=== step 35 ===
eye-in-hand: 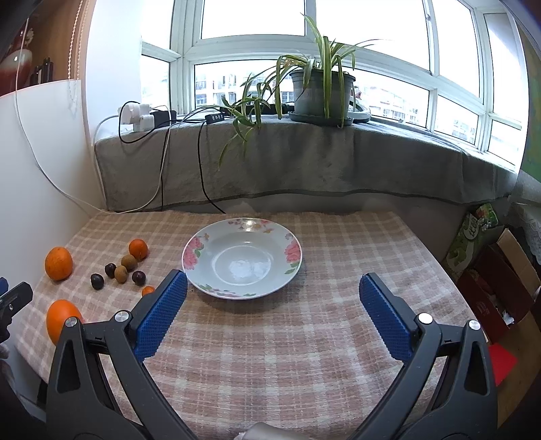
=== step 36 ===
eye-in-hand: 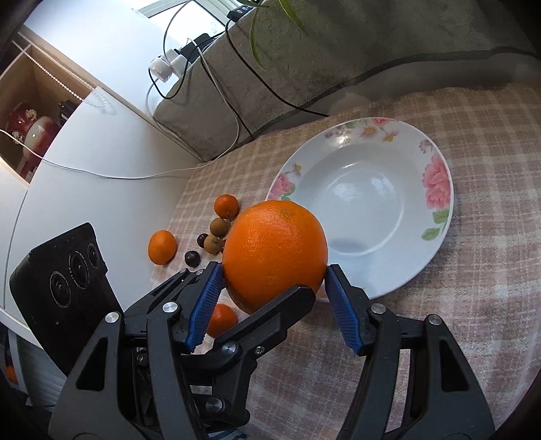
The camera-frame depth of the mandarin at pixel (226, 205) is 30.1 cm.
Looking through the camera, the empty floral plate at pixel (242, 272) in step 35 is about 30.1 cm away.
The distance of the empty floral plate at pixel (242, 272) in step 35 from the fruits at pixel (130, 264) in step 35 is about 19.7 cm.
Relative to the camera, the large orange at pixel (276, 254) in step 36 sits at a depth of 9.9 cm.
